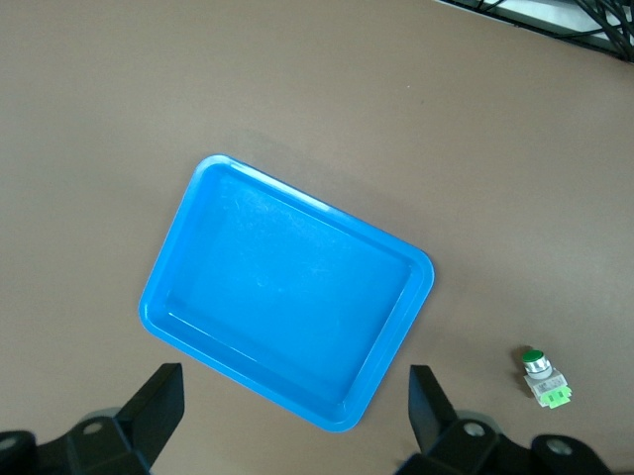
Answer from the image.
In the actual world, pixel <219, 217> is how far from pixel <592, 62>? Approx. 0.494 metres.
what depth is pixel <308, 283> at Approx. 0.512 metres.
From this vantage point, how far off is pixel <158, 81>? Approx. 0.518 metres.
For this image, determine the depth of pixel <283, 388>. Approx. 0.511 metres.
How far does pixel <219, 217> lie from the point of view of this shot? Approx. 0.521 metres.
Give me the depth of pixel <213, 176>. Approx. 0.505 metres.
